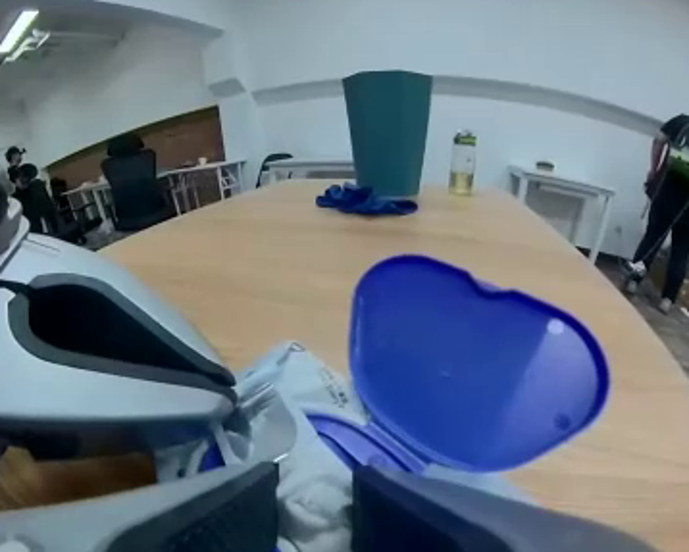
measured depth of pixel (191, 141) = 3.19m
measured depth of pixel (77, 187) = 3.65m
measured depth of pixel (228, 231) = 0.46m
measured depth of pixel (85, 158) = 3.48m
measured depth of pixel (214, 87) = 2.69m
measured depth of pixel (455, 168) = 0.78m
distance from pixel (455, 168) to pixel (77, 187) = 5.58m
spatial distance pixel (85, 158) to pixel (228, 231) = 5.19m
